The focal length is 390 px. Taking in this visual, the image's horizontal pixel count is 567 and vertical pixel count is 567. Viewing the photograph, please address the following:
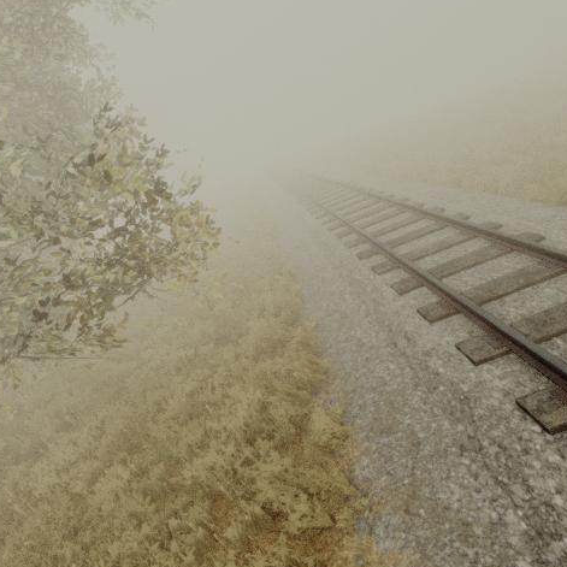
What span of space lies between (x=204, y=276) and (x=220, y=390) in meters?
7.13

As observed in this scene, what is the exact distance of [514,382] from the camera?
3.98 meters

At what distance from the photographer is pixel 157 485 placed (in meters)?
5.26

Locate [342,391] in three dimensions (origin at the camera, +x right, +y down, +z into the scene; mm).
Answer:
(757, 1389, 5141)

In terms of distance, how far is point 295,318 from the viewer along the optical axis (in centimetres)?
805

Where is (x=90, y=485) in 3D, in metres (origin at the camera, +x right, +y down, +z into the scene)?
(-2.87, 2.98, 5.86)

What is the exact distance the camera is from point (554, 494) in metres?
2.98

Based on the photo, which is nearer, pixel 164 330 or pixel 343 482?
pixel 343 482

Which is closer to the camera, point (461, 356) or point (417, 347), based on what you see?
point (461, 356)

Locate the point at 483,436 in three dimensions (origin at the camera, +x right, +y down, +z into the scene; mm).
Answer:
(1804, 1370, 3649)

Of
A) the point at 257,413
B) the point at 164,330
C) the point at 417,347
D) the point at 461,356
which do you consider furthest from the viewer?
the point at 164,330

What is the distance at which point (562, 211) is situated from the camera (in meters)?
7.37

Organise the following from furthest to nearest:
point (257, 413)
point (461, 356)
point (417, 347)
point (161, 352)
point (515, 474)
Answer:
point (161, 352) > point (257, 413) > point (417, 347) > point (461, 356) > point (515, 474)

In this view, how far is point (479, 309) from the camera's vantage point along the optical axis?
4.84 metres

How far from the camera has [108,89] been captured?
33.7 ft

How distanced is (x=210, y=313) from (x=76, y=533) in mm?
5334

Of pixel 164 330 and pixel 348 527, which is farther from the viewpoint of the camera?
pixel 164 330

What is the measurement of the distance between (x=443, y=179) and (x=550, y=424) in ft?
34.8

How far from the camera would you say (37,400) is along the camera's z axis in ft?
28.2

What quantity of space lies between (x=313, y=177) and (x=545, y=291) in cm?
2004

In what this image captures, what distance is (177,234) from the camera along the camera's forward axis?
6038 millimetres
